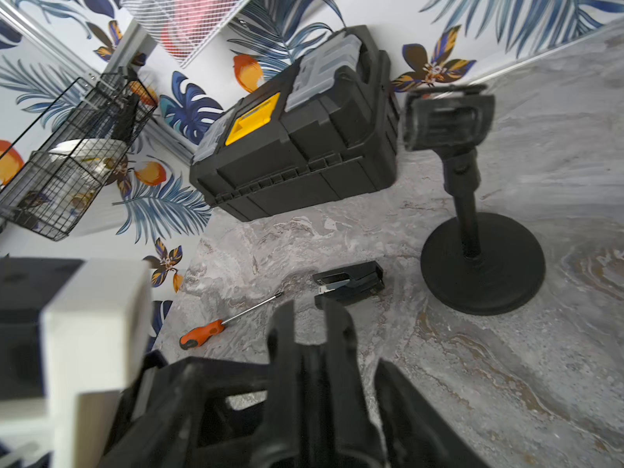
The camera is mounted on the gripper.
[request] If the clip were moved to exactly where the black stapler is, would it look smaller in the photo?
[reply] yes
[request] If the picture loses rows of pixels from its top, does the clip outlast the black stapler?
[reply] no
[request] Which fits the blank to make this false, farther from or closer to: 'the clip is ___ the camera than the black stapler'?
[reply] farther from
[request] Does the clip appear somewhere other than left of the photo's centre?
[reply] yes
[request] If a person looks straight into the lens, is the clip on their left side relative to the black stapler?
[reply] yes
